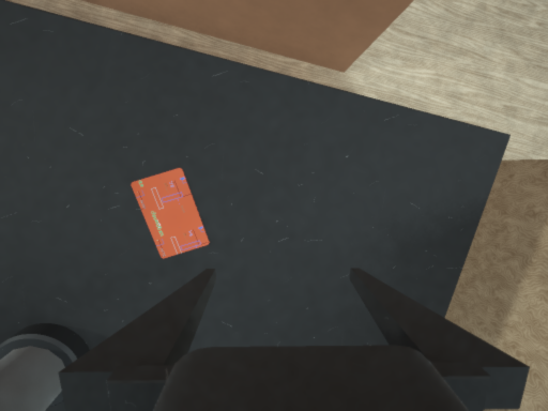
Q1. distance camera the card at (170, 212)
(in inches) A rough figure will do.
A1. The camera is 10 in from the card at (170, 212).

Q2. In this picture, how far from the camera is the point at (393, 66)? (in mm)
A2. The camera is 1008 mm from the point at (393, 66).

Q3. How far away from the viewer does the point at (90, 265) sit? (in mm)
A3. It's roughly 257 mm from the lens.

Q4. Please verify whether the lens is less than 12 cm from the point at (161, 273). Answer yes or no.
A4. no

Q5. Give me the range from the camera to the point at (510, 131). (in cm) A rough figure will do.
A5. 109 cm or so.

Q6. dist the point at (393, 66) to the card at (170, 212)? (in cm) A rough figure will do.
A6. 113 cm or so.

